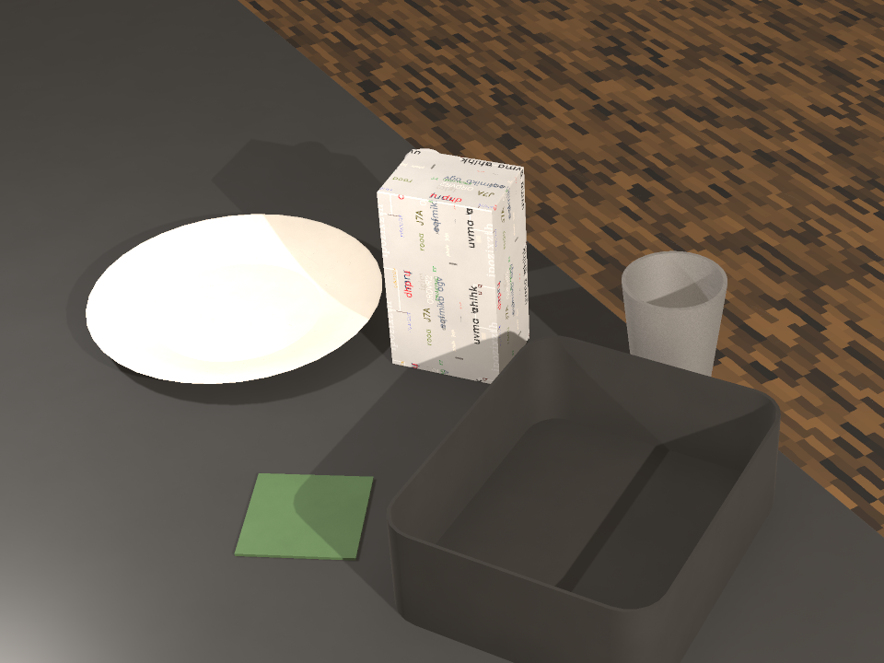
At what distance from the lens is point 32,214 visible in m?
1.589

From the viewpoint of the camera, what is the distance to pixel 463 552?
1.183 meters

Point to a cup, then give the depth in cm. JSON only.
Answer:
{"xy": [671, 326], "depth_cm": 122.5}

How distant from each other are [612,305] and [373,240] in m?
1.138

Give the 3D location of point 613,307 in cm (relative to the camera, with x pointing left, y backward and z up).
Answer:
(-26.2, -260.5, 3.7)

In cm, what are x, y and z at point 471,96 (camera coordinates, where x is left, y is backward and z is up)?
(-5.4, -317.9, 43.9)

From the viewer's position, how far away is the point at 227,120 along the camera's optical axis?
67.52 inches

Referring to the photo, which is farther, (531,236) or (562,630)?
(531,236)

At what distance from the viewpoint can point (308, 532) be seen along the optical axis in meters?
1.210

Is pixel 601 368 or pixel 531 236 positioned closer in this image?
pixel 601 368

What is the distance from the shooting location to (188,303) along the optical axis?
1.448 m

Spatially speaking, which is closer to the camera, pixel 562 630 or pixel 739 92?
pixel 562 630

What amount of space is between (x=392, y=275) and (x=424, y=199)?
0.081 m

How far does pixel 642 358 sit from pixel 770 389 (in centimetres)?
123.9

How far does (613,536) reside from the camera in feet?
3.897

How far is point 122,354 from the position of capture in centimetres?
136.7

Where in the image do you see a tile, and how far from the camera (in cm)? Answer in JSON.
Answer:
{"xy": [305, 517], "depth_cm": 122.3}

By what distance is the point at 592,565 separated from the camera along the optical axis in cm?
116.5

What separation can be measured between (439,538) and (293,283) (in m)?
0.350
